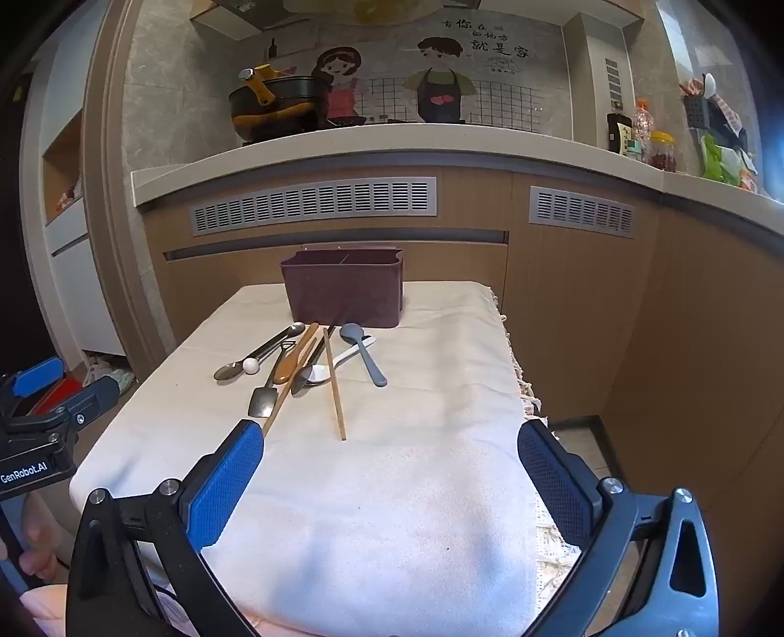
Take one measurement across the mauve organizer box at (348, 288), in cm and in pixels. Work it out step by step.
True span: about 18.3 cm
Edge pixels: (285, 288), (402, 288)
Apparent span = 402 - 285 = 117 px
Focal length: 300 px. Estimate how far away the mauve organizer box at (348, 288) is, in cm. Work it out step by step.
Depth = focal length * true span / apparent span = 300 * 18.3 / 117 = 46.9 cm
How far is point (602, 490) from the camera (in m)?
0.060
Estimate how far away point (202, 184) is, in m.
0.557
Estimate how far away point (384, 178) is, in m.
0.538
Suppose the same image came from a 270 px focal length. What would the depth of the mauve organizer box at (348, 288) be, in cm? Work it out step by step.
Depth = focal length * true span / apparent span = 270 * 18.3 / 117 = 42.2 cm
